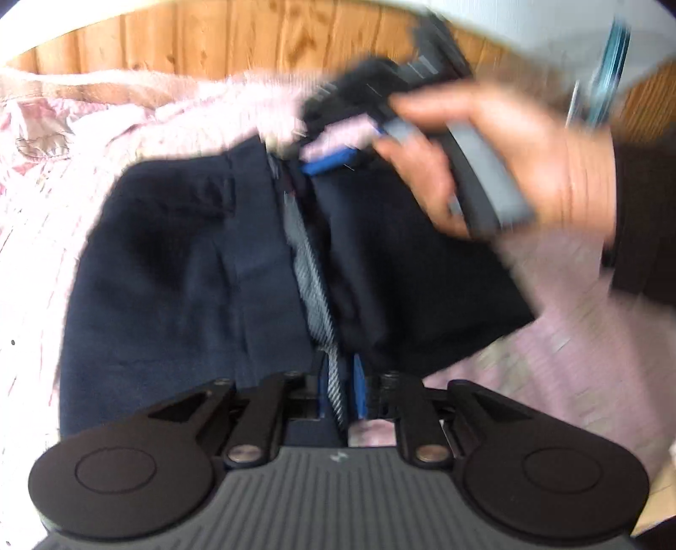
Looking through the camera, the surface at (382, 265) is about 0.240 meters away.
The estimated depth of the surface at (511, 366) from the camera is 0.205 meters.
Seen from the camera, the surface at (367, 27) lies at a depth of 0.443 meters.
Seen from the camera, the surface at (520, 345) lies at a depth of 0.219 meters.
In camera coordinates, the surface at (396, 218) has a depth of 0.278 meters.
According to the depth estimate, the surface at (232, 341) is 0.195 meters from the camera.
